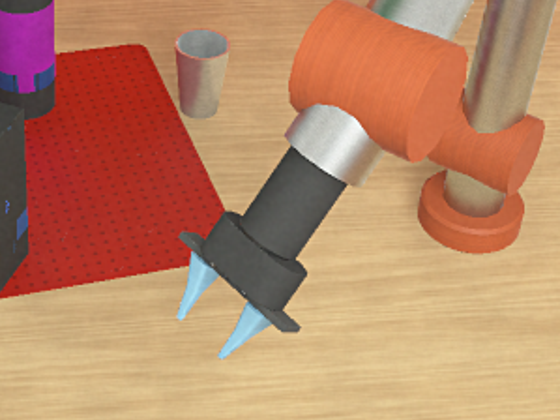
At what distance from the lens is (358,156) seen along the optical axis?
0.946m

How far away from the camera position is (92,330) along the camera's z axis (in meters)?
1.366

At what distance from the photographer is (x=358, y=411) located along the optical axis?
131.7cm

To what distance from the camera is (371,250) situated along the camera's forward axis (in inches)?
58.87

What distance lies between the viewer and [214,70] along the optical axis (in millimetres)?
1599

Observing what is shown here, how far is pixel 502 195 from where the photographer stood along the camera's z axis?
1496 millimetres

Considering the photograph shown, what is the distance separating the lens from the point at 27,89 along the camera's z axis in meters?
1.589

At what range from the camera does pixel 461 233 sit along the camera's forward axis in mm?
1485

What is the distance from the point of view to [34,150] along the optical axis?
1574mm
